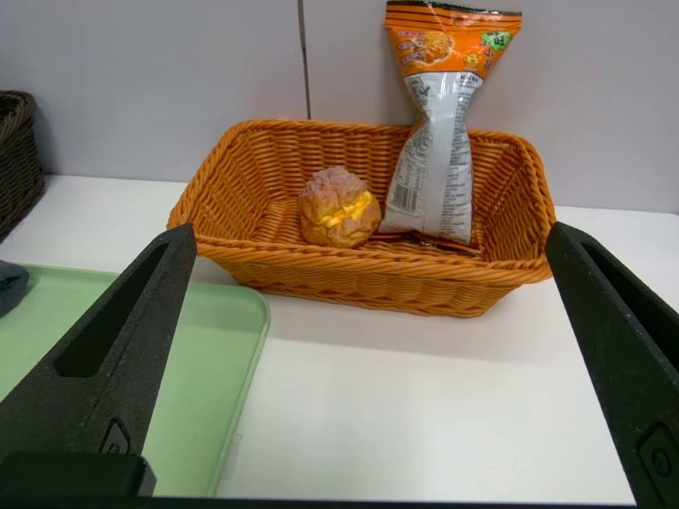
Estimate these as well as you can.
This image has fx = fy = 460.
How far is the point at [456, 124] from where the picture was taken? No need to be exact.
roughly 36 cm

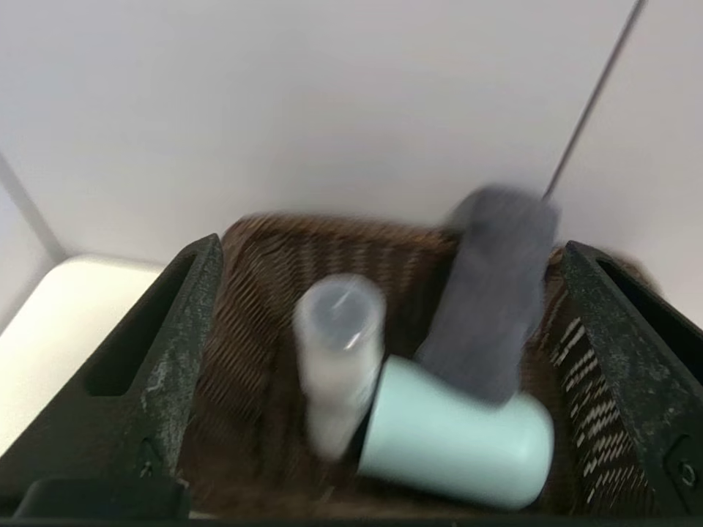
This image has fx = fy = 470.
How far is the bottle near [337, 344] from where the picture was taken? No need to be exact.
roughly 23 cm

